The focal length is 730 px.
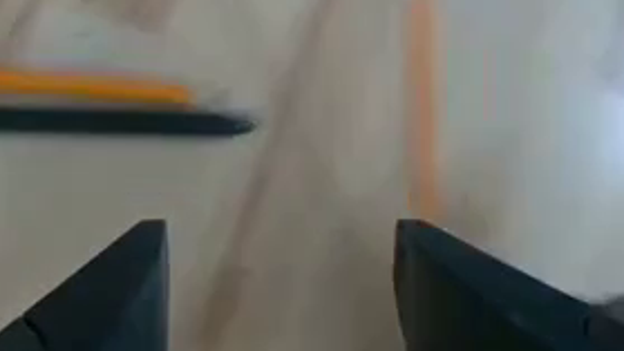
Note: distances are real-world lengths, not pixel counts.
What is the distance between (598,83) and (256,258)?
0.196 meters

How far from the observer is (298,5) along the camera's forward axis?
0.986 feet

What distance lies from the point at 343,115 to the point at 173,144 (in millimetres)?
75

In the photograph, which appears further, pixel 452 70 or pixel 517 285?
pixel 452 70

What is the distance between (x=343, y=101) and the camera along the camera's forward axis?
12.20 inches

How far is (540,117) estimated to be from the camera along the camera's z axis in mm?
356

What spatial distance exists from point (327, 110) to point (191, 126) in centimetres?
6.0

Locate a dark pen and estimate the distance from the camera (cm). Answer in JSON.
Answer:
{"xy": [52, 119], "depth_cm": 25.5}

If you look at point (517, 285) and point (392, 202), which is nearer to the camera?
point (517, 285)

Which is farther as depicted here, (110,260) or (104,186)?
(104,186)

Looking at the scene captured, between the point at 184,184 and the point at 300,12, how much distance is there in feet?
0.284

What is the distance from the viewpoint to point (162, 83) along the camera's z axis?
275mm

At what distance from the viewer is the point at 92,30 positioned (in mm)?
263

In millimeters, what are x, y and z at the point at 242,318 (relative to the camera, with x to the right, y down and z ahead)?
(-28, 56, 291)

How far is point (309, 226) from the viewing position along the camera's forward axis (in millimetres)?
303

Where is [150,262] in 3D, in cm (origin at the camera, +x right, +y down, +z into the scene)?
(-2.0, 1.0, 8.7)

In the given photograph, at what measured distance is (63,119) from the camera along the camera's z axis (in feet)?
0.842

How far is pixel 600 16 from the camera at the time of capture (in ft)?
1.221
